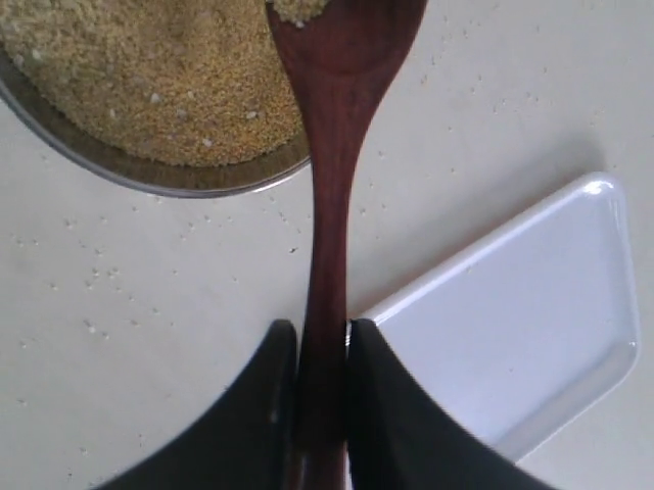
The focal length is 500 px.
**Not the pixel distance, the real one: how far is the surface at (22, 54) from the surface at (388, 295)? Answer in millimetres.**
roughly 224 mm

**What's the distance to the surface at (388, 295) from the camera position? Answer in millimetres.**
roughly 310 mm

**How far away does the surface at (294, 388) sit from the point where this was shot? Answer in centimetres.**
roughly 9.8 cm

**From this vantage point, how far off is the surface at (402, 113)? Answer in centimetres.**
roughly 27.6 cm

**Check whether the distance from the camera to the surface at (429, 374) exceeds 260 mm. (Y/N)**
Y

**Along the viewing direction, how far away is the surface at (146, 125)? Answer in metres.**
roughly 0.185 m

